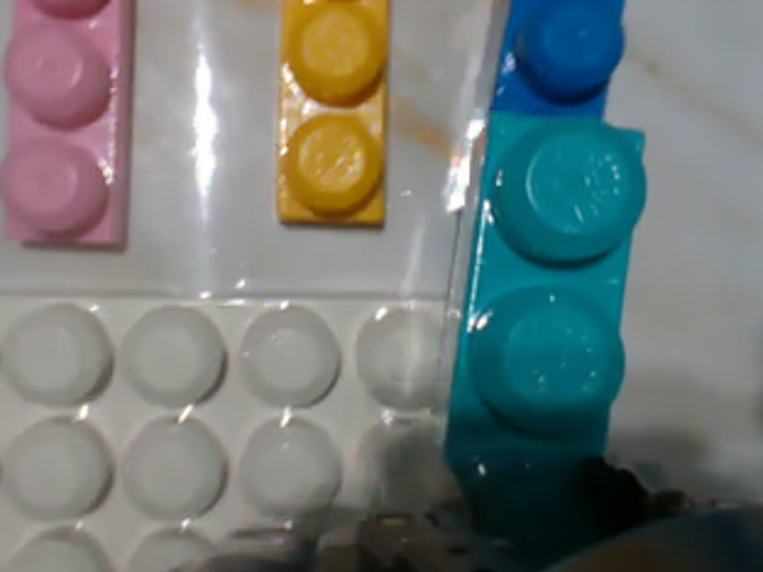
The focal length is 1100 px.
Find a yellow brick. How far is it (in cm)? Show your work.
Location: (348, 111)
Endpoints: (282, 7), (387, 11)
Span in the image = √((387 - 282)² + (11 - 7)²) = 105 px
Real span ≈ 3.0 cm
Depth = focal length × real span / span in the image = 1100 × 3.0 / 105 = 31.4 cm
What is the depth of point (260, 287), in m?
0.34
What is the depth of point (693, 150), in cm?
34.0
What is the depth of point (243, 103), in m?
0.34
